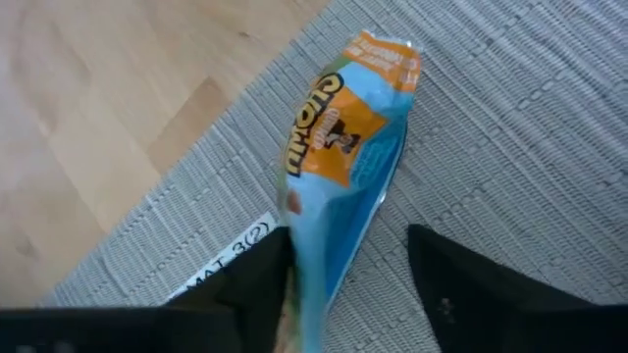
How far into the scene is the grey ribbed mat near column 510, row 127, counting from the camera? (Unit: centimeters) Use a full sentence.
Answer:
The grey ribbed mat near column 510, row 127 is at a depth of 9.9cm.
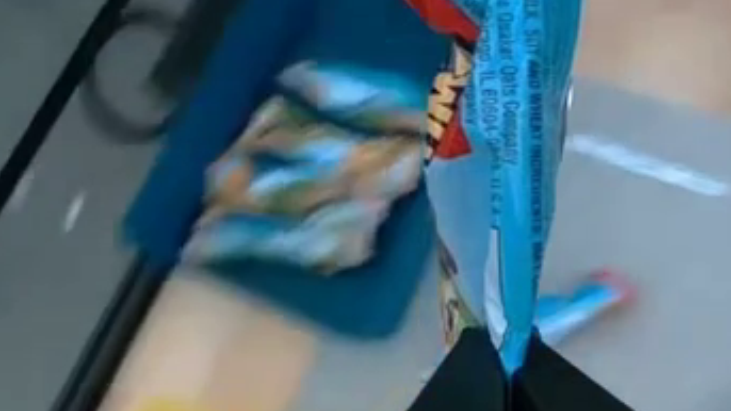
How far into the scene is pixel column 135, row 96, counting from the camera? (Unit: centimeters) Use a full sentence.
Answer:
Pixel column 135, row 96 is at a depth of 168.1cm.
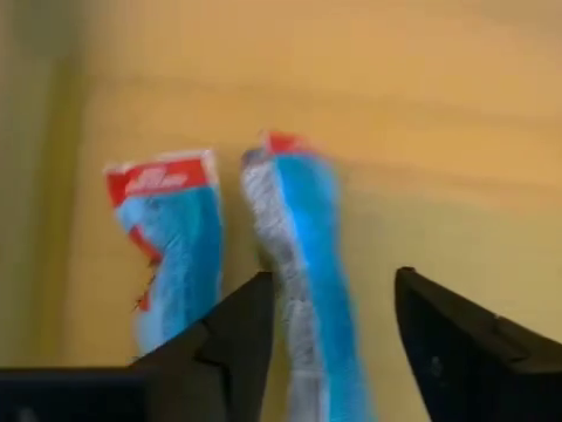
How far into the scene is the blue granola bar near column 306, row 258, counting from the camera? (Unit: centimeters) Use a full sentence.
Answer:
The blue granola bar near column 306, row 258 is at a depth of 11.0cm.
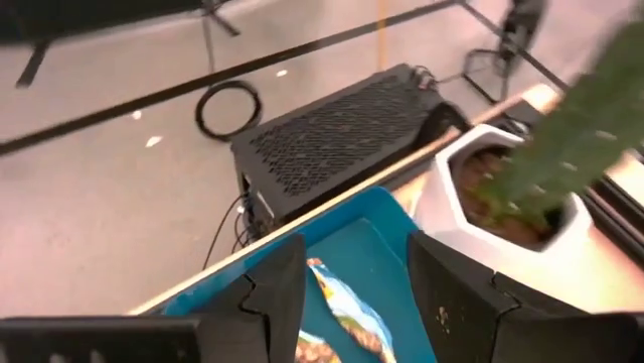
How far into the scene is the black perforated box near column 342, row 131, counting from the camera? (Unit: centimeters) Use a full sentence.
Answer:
The black perforated box near column 342, row 131 is at a depth of 82.8cm.
